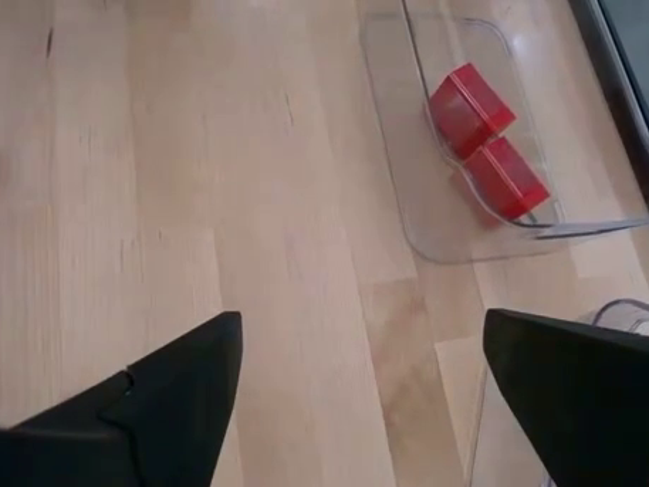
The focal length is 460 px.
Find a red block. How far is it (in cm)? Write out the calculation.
Pixel: (472, 114)
Opposite edges: (445, 81), (488, 139)
Size in pixels = √((488 − 445)² + (139 − 81)²) = 72 px
Actual size ≈ 5.5 cm
Depth = focal length × actual size / size in pixels = 460 × 5.5 / 72 = 35.1 cm
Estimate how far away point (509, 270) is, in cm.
35.8
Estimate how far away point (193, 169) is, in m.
0.320
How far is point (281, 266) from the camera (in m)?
0.315
